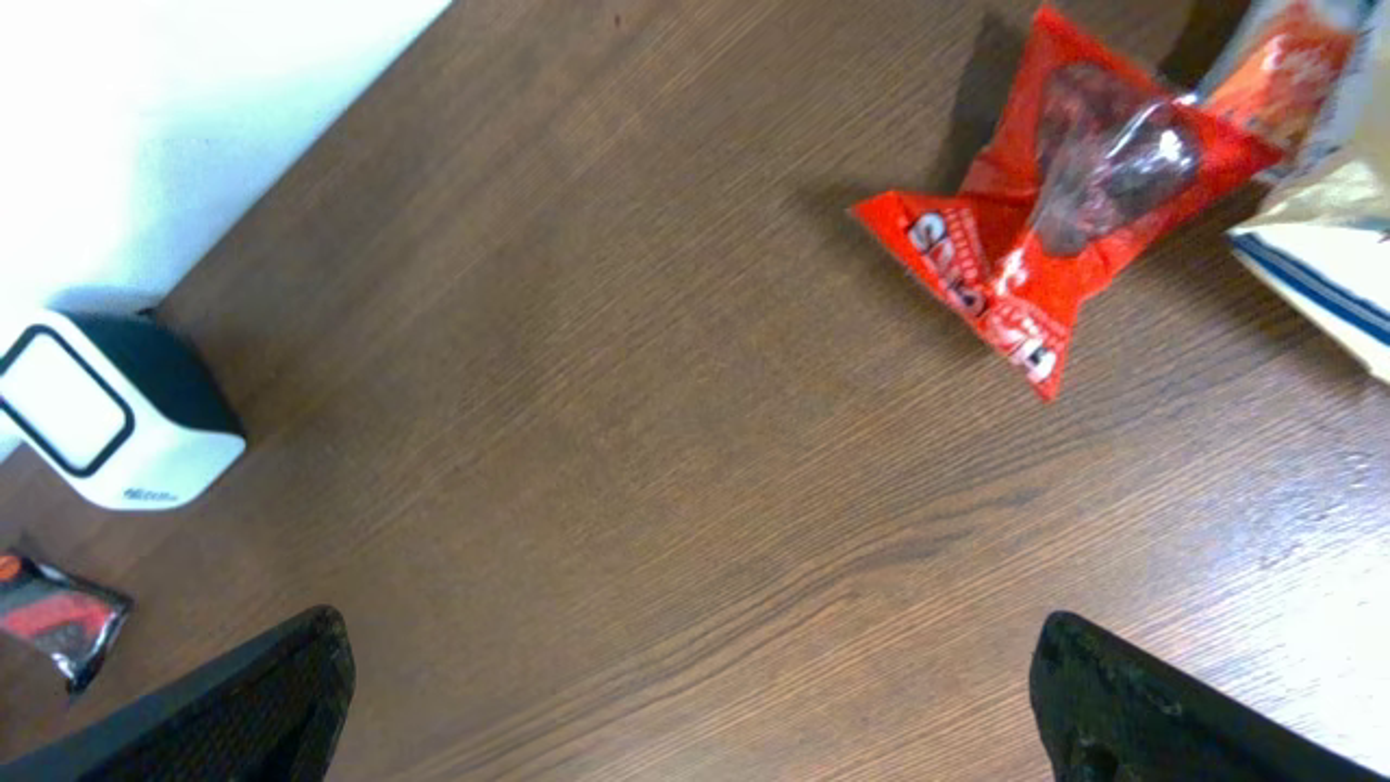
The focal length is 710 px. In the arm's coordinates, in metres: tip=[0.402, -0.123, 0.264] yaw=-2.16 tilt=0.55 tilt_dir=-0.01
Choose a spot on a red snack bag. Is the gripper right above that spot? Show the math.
Red snack bag: at (1108, 161)
Spot straight below the gripper: (866, 473)
Gap right in the image ≈ 0.101 m
Gap up in the image ≈ 0.134 m
Image right, in the arm's axes = (cos(yaw), sin(yaw)) = (cos(-2.16), sin(-2.16)) = (-0.556, -0.831)
Image up, in the arm's axes = (-sin(yaw), cos(yaw)) = (0.831, -0.556)
Move = gap right × image right + gap up × image up = 0.101 × (-0.556, -0.831) + 0.134 × (0.831, -0.556) = (0.055, -0.158) m
Goal = tip + move = (0.402, -0.123) + (0.055, -0.158) = (0.457, -0.281) m
Distance to move = √(0.055² + (-0.158)²) = 0.167 m
Lined up (within 0.02 m)? 0.167 ≥ 0.02, so no
